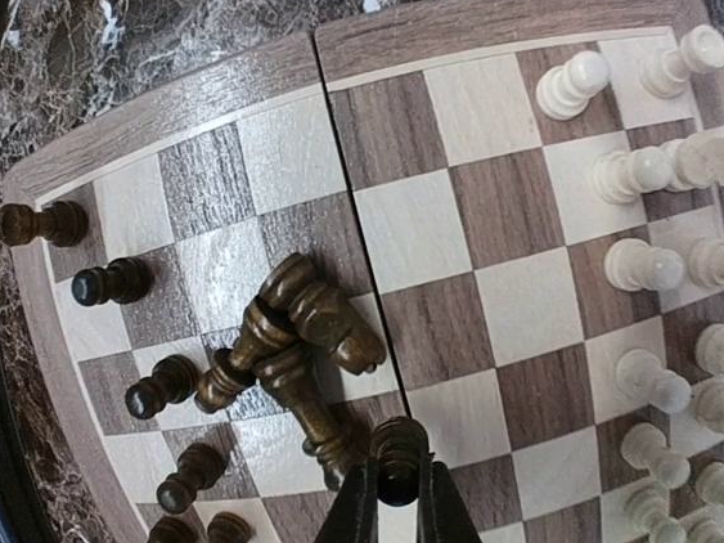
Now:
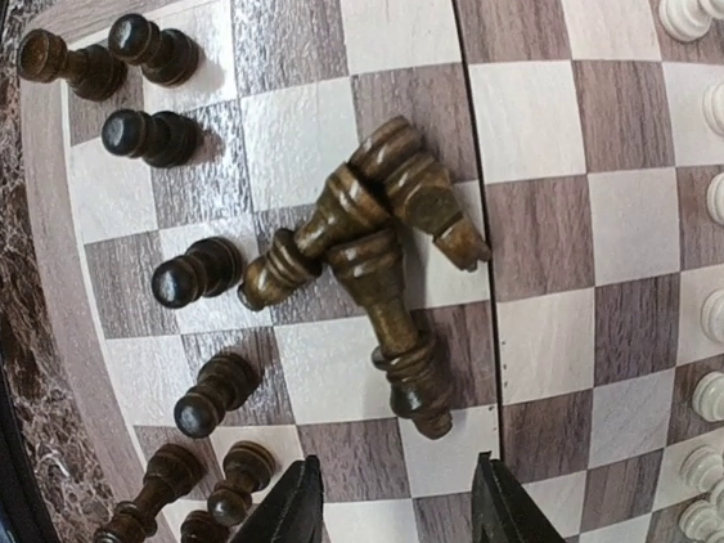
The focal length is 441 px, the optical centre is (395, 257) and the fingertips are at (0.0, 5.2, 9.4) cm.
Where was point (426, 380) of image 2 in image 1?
[347, 460]
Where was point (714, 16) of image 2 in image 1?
[581, 97]
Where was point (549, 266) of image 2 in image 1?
[448, 356]
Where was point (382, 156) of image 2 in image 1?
[280, 291]
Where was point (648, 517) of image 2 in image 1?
out of view
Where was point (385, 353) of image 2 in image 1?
[311, 442]
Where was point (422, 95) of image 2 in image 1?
[317, 226]
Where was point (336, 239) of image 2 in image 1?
[259, 357]
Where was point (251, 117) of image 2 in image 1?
[188, 258]
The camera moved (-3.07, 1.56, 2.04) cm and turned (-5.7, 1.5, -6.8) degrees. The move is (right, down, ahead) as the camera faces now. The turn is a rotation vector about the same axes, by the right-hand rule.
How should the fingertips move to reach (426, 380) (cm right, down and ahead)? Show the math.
Match in image 1: (347, 460)
Lens distortion: large, but it has little effect on this depth
With the camera's turn undone = (347, 460) rotated by (5.7, -1.5, 6.8) degrees = (317, 402)
Shift in x = 317 − 426 = -109 px
Pixels from centre = 317 − 395 = -78 px
Depth = (focal length × move right − pixels from centre × move ahead) ÷ shift = (441 × (-3.07) − (-78) × 2.04) ÷ (-109) = (-1353.87 − (-159.12)) ÷ (-109) = -1194.75 ÷ (-109) = 11.0 cm
Right of the camera = (x − centre x) × depth ÷ focal length = (426 − 395) × 11.0 ÷ 441 = 0.8 cm
Down from the camera = (y − centre y) × depth ÷ focal length = (380 − 257) × 11.0 ÷ 441 = 3.1 cm
From the fingertips = (right, down, depth) − fingertips = (0.8, 3.1, 11.0) − (0.0, 5.2, 9.4) = (0.8, -2.1, 1.6) cm
Between the fingers? no
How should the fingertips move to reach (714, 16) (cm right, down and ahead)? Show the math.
Match in image 1: (581, 97)
Lens distortion: too large to triangulate
Depth ≈ 8.1 cm
Right of the camera ≈ 8.2 cm
Down from the camera ≈ -6.2 cm
From the fingertips = (right, down, depth) − fingertips = (8.2, -6.2, 8.1) − (0.0, 5.2, 9.4) = (8.2, -11.4, -1.3) cm
Between the fingers? no
